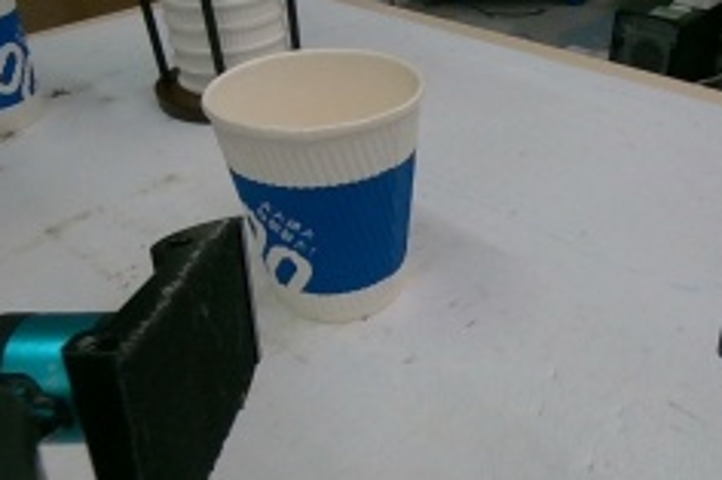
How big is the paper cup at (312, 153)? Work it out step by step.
Actual size ≈ 10.7 cm
Opposite edges: (312, 50), (312, 316)
Size in pixels = 316 - 50 = 266 px
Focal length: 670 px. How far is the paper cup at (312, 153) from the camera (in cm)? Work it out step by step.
Depth = focal length · actual size / size in pixels = 670 · 10.7 / 266 = 27.0 cm
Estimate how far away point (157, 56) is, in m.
0.455
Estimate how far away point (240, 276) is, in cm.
10.4
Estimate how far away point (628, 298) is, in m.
0.287
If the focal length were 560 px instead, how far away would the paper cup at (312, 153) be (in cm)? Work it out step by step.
Depth = focal length · actual size / size in pixels = 560 · 10.7 / 266 = 22.5 cm
